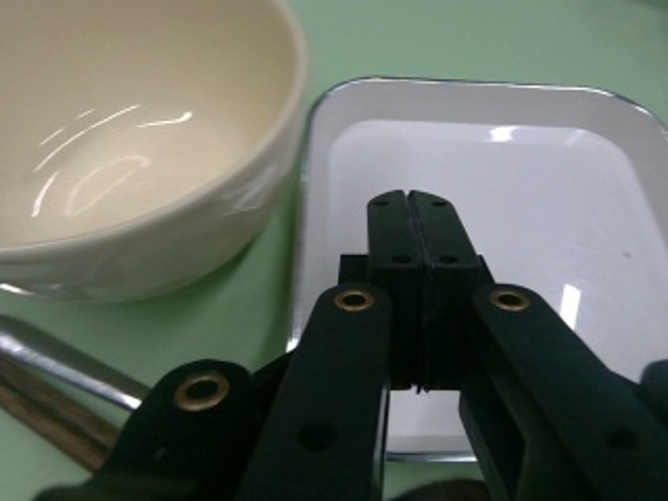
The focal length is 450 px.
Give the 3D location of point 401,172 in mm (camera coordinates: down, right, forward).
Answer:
(-34, 30, 197)

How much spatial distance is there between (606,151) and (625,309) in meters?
0.087

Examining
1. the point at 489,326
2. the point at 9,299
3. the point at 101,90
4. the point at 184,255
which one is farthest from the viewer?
the point at 101,90

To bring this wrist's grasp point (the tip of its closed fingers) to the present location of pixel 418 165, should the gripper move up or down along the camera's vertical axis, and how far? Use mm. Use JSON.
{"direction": "up", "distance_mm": 33}

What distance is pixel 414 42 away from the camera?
0.819ft

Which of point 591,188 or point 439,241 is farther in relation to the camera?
point 591,188

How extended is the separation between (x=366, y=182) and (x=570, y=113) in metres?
0.108

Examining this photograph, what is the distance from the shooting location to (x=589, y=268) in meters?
0.170

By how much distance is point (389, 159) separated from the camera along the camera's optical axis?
201mm

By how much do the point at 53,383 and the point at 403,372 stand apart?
0.115m

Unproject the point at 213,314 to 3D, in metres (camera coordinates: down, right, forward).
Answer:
(0.022, -0.040, 0.159)

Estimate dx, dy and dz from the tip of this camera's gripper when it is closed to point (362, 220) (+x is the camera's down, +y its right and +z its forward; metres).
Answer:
(-0.008, -0.004, 0.076)

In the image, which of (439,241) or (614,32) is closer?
(439,241)

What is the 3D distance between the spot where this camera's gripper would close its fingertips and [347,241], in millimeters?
71

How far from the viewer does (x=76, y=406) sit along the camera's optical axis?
0.140 metres

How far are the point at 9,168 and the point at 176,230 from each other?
0.351 feet

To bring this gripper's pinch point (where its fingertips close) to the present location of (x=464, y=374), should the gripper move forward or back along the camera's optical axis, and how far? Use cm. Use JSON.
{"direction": "back", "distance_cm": 2.3}

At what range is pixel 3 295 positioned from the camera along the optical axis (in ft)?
0.528

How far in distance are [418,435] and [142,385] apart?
86 mm

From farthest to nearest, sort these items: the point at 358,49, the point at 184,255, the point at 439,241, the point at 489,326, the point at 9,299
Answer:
the point at 358,49 > the point at 9,299 > the point at 184,255 > the point at 439,241 > the point at 489,326

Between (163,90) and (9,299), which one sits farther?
(163,90)

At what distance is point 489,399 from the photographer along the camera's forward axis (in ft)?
0.242

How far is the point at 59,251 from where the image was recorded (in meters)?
0.093

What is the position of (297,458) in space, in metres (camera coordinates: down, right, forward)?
(0.023, -0.004, 0.050)

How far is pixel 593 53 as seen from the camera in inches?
9.89

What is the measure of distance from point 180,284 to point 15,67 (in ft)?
0.333

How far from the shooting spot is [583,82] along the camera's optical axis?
236mm
